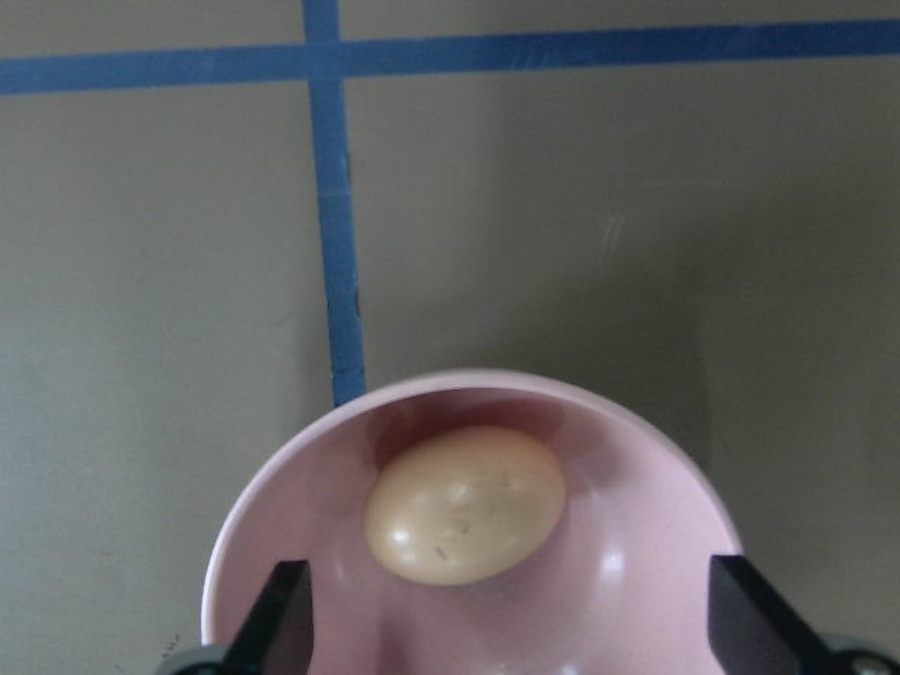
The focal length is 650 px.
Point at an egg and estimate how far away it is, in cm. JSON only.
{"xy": [470, 499], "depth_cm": 18.0}
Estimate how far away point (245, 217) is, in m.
0.195
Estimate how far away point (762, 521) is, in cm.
21.8
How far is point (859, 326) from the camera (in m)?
0.205
